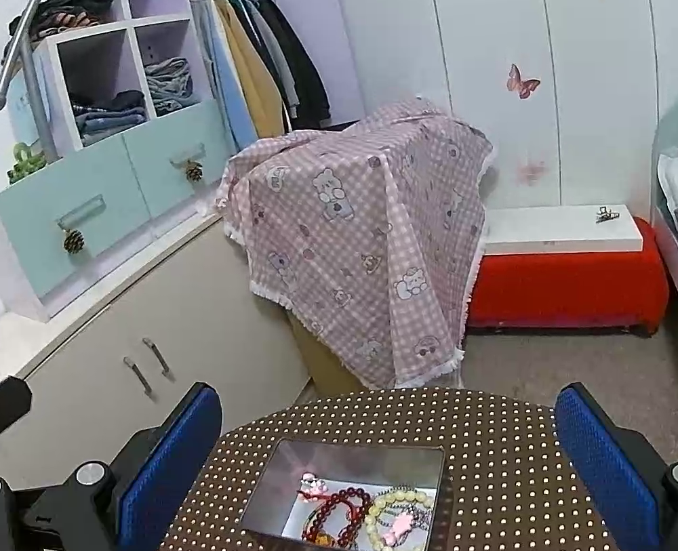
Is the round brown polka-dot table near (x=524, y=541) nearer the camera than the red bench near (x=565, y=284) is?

yes

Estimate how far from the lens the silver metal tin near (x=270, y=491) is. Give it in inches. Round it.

12 in

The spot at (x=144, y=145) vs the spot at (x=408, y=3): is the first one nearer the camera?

yes

